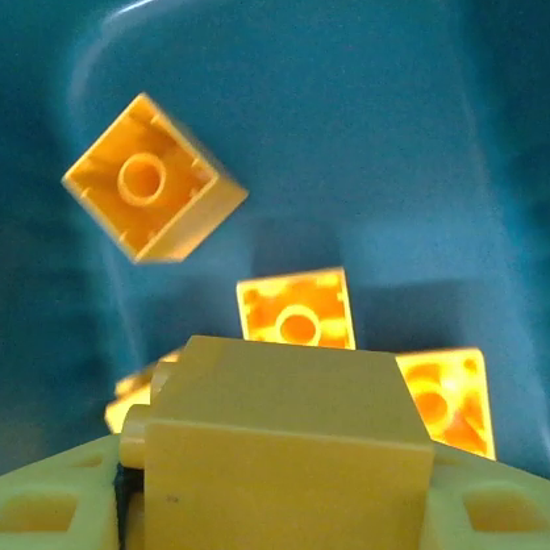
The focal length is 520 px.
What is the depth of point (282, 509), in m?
0.070
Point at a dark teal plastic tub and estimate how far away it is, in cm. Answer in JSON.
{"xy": [444, 125], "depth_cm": 16.2}
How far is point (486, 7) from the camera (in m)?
0.151
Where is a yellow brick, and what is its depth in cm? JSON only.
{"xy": [145, 180], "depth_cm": 14.4}
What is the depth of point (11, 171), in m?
0.151
